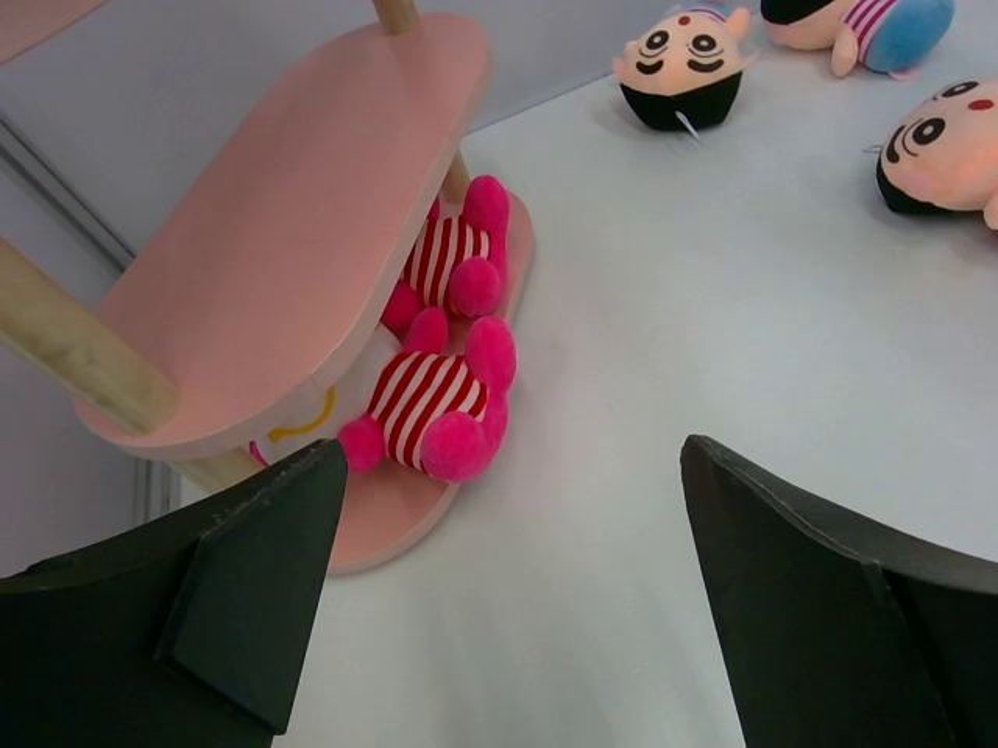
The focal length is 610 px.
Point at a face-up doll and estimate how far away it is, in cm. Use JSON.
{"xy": [680, 70], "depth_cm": 56.8}
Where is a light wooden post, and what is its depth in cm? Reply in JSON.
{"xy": [47, 326], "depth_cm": 22.7}
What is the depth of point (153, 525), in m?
0.092
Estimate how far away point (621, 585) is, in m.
0.376
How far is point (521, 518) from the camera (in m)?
0.418
